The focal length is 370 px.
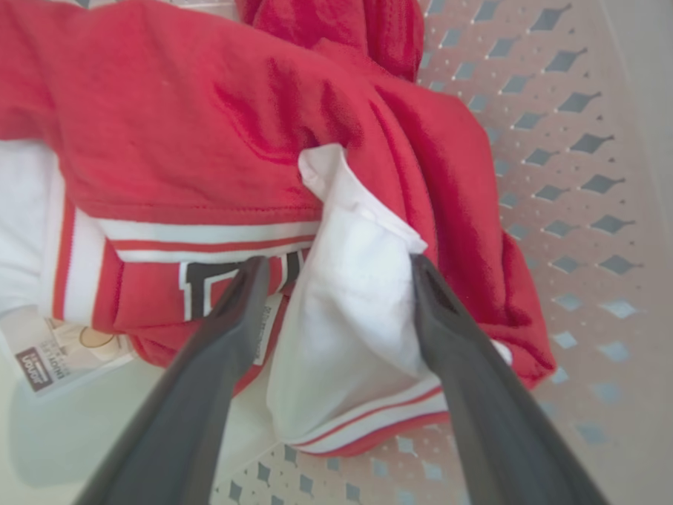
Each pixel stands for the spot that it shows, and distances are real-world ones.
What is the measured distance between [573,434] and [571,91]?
0.323ft

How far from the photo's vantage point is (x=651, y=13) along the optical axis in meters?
0.076

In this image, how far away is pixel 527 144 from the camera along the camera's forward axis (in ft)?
0.370

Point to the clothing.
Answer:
(209, 118)

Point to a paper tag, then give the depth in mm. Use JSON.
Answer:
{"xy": [60, 347], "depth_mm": 152}

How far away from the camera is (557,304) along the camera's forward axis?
0.117 meters

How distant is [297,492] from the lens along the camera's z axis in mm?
135

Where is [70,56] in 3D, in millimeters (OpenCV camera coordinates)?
(-67, -50, 90)

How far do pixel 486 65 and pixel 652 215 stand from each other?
0.217 ft

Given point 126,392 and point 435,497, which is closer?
point 435,497

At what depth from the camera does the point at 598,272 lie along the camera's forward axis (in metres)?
0.105

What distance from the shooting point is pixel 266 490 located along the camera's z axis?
14.1 cm

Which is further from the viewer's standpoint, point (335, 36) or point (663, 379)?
point (335, 36)

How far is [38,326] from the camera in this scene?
14.9 cm

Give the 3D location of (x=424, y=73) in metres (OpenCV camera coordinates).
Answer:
(0.034, -0.068, 0.133)

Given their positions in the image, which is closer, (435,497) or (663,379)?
(663,379)

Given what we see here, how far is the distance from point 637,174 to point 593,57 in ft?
0.108

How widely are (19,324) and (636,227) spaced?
221mm

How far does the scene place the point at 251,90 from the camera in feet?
0.325
